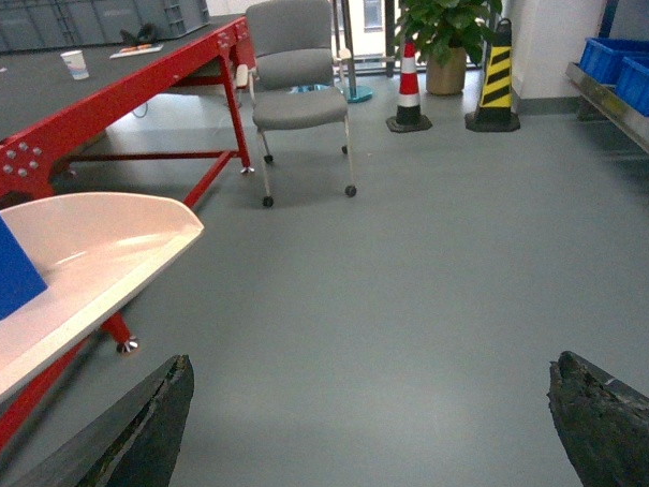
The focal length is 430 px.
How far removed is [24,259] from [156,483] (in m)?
0.320

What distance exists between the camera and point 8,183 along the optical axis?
1019 mm

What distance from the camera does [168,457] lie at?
0.284ft

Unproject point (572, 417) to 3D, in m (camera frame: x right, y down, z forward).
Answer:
(0.051, 0.036, 0.087)

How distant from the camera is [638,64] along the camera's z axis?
1.961 m

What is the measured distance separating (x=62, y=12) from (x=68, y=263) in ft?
7.450

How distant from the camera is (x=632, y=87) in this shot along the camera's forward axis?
6.558 feet

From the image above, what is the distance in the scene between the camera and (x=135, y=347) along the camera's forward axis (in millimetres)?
1509

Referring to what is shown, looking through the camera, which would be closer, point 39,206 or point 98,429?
point 98,429

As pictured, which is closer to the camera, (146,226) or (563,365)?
(563,365)

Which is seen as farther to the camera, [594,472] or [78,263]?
[78,263]

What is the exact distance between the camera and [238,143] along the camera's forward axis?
97.25 inches

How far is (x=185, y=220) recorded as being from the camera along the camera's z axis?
368 mm

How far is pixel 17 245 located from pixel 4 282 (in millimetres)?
30

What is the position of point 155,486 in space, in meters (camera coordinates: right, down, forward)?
(-0.033, 0.047, 0.081)

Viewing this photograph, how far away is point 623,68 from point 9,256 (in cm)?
259.2

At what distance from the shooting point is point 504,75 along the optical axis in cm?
267.0

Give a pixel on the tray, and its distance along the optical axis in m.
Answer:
(76, 260), 0.370 m
